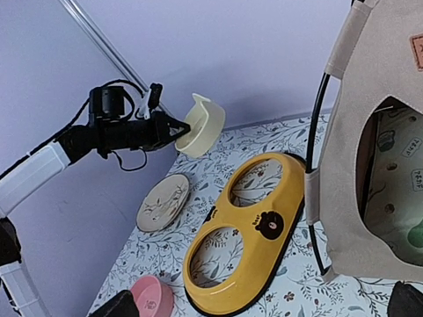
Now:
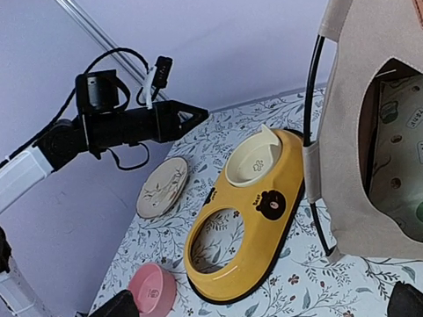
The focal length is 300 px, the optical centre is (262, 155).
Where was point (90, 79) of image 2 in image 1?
[104, 91]
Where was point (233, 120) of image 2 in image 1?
[235, 141]
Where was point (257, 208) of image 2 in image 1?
[256, 228]
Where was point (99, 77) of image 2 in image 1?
[112, 90]
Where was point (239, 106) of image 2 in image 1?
[241, 128]
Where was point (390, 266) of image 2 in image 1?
[381, 286]
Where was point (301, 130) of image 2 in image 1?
[301, 155]
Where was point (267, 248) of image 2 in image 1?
[265, 265]
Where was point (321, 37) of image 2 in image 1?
[327, 74]
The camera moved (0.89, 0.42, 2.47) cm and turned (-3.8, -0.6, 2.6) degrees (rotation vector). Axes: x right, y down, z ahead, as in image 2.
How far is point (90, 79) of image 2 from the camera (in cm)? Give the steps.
In image 1: (104, 91)
Lens distortion: too large to triangulate
Estimated depth ≈ 38.9 cm
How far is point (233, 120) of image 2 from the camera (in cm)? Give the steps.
In image 1: (235, 141)
Lens distortion: small
With the camera's turn undone = (235, 141) rotated by (3.8, 0.6, -2.6) degrees = (237, 122)
Parallax in x = 237 − 233 = 4 px, too small to triangulate
Estimated depth ≈ 80.4 cm
